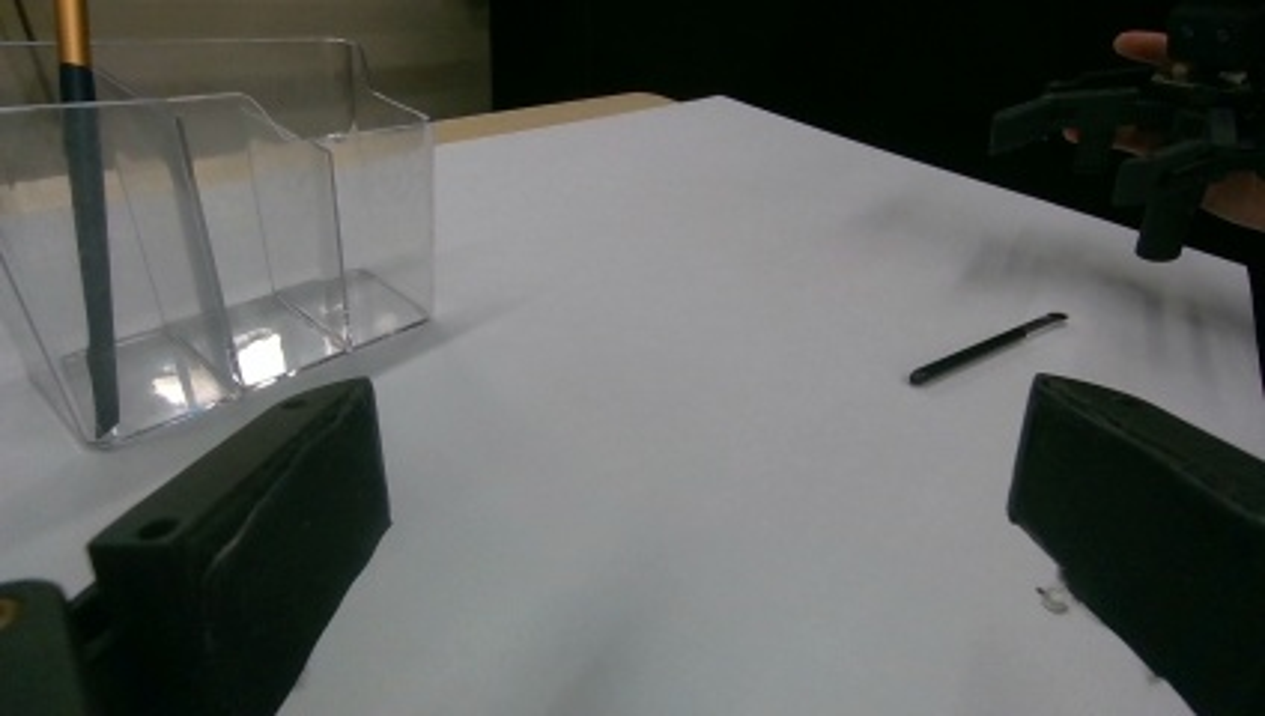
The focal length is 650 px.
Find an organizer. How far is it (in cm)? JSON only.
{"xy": [267, 171], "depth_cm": 19.4}
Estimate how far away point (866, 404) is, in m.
0.288
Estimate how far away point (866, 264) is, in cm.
41.3
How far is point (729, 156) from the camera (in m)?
0.541
